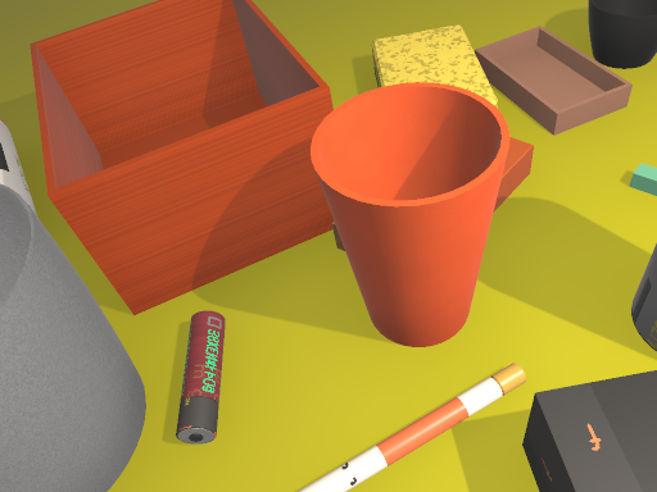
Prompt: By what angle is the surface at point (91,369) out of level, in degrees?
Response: 86 degrees

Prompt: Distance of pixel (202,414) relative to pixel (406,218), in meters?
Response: 0.135 meters

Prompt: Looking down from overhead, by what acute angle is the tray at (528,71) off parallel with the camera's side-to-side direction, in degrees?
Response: 68 degrees

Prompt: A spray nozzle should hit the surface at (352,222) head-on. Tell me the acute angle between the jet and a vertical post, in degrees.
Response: 84 degrees

